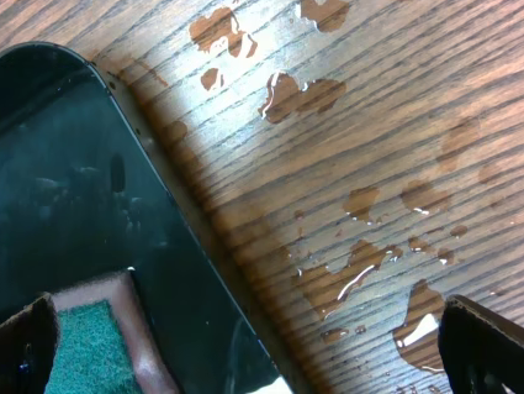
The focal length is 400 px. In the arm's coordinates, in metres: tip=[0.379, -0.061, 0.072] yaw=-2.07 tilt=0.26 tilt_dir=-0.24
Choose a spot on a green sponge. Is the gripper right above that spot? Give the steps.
Green sponge: at (93, 363)
Going straight down, the gripper lands at: (259, 219)
Error right in the picture ≈ -0.065 m
Error up in the picture ≈ -0.052 m
Picture right, in the arm's axes = (cos(yaw), sin(yaw)) = (cos(-2.07), sin(-2.07)) = (-0.479, -0.878)
Picture up, in the arm's axes = (-sin(yaw), cos(yaw)) = (0.878, -0.479)
Move = error right × picture right + error up × picture up = -0.065 × (-0.479, -0.878) + (-0.052) × (0.878, -0.479) = (-0.015, 0.082) m
Goal = tip + move = (0.379, -0.061) + (-0.015, 0.082) = (0.364, 0.021) m
Distance to move = √((-0.015)² + 0.082²) = 0.083 m
Lined up (within 0.02 m)? 0.083 ≥ 0.02, so no
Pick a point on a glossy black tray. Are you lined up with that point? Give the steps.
Glossy black tray: at (21, 200)
Going straight down, the gripper lands at: (259, 219)
Error right in the picture ≈ -0.107 m
Error up in the picture ≈ 0.006 m
Picture right, in the arm's axes = (cos(yaw), sin(yaw)) = (cos(-2.07), sin(-2.07)) = (-0.479, -0.878)
Picture up, in the arm's axes = (-sin(yaw), cos(yaw)) = (0.878, -0.479)
Move = error right × picture right + error up × picture up = -0.107 × (-0.479, -0.878) + 0.006 × (0.878, -0.479) = (0.057, 0.091) m
Goal = tip + move = (0.379, -0.061) + (0.057, 0.091) = (0.436, 0.030) m
Distance to move = √(0.057² + 0.091²) = 0.107 m
Lined up (within 0.02 m)? 0.107 ≥ 0.02, so no
